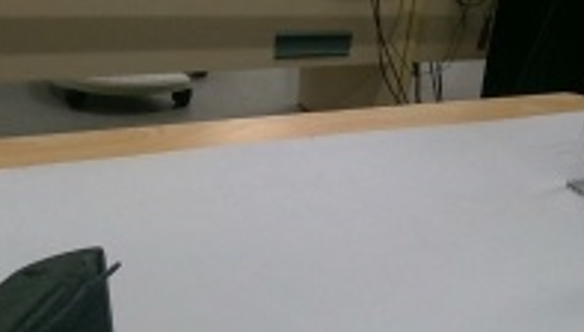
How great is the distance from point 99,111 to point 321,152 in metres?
1.748

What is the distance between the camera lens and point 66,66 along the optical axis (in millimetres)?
1450

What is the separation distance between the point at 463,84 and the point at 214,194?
5.278 feet

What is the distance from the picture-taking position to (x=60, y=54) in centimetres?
143.1

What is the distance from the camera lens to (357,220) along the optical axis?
0.385 meters

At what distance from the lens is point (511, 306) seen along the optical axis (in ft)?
1.039

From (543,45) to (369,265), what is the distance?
1.317 meters

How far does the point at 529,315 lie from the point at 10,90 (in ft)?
7.227

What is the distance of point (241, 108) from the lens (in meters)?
2.231

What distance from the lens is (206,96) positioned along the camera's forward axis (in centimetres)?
229.6

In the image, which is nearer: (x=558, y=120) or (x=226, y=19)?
(x=558, y=120)

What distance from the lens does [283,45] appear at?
161.6cm

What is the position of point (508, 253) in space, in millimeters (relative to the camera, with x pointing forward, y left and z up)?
(365, -126, -51)

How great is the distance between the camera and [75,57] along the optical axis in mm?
1448

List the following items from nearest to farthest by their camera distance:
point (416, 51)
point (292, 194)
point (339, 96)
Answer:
point (292, 194), point (416, 51), point (339, 96)

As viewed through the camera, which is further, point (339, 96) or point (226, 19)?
point (339, 96)

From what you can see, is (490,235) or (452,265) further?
(490,235)

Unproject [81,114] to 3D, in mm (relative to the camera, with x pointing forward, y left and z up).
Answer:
(2072, 656, 157)

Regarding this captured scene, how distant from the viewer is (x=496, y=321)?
30.4 centimetres

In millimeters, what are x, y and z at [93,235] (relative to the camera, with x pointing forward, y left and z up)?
(346, 106, -38)

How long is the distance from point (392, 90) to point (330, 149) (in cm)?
135.4

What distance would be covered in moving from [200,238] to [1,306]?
27.9cm

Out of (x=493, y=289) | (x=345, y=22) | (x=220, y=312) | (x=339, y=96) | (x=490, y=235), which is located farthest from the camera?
(x=339, y=96)
